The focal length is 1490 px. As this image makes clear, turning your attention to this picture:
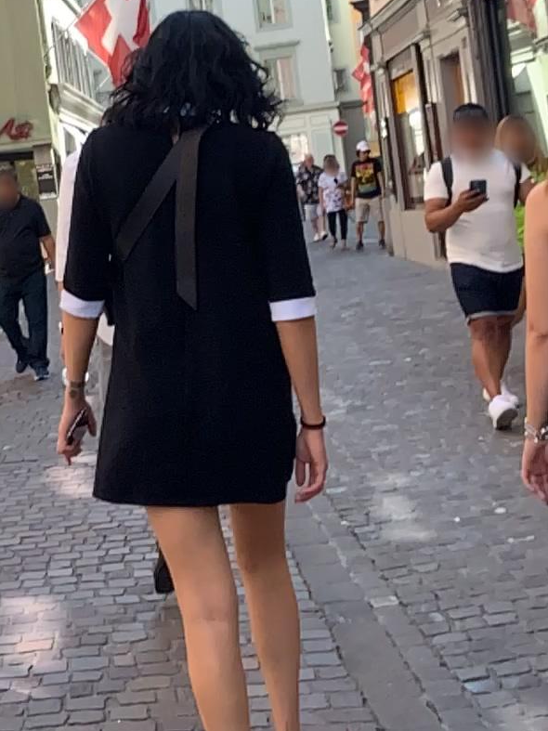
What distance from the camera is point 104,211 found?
2.98m

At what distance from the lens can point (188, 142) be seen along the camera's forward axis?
9.30ft

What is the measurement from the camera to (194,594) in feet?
9.76

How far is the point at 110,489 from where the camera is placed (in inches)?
115

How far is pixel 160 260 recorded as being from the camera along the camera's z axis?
2863 millimetres

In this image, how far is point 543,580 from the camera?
15.9ft

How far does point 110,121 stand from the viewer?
294 cm

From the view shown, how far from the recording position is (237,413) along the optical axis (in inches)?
114
